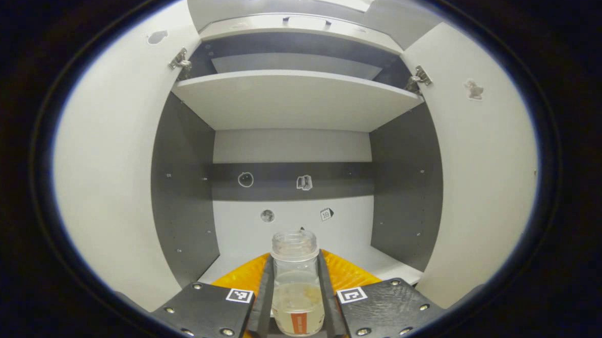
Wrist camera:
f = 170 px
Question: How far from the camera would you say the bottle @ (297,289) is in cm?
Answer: 9.4 cm

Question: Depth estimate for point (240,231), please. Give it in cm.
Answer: 41.6 cm

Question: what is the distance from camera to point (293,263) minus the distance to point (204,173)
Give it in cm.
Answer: -26.6 cm

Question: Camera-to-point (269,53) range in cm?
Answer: 30.9 cm

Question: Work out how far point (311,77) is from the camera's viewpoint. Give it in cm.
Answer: 23.2 cm

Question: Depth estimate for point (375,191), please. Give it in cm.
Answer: 48.3 cm

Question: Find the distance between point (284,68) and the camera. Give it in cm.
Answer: 38.1 cm

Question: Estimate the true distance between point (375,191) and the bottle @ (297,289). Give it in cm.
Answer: 46.0 cm

